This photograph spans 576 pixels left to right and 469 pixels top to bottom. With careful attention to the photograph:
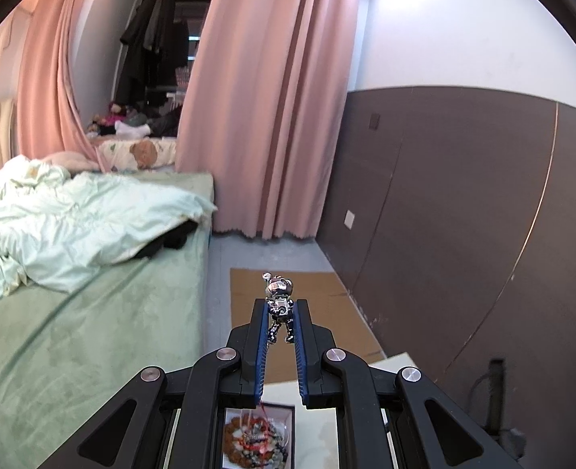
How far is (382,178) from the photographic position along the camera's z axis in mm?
1173

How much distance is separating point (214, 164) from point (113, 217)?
903 millimetres

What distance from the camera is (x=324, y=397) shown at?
63 mm

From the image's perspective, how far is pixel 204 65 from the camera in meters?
1.181

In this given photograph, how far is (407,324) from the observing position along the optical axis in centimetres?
90.5

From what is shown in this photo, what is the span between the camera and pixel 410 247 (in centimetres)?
95.2

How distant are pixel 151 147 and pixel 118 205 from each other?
2.745ft

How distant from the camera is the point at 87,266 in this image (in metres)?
0.471

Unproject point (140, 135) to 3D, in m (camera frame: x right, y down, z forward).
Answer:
(-1.013, -0.692, 1.392)

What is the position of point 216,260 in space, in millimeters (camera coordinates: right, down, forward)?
(-437, 158, 1458)

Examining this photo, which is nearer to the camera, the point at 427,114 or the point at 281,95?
the point at 427,114

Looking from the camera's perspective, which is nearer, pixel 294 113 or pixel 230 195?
pixel 294 113

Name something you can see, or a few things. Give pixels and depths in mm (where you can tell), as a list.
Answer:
- black jewelry box (259,445): 237 mm
- dark panelled wall (458,212): 718 mm
- silver bear pendant (279,296): 134 mm
- pale green duvet (56,236)

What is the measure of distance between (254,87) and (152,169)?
0.860 meters

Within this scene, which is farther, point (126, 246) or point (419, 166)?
point (419, 166)

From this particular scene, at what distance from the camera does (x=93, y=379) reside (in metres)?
0.263

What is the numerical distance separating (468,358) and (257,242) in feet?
4.841

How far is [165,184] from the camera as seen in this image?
1221 millimetres
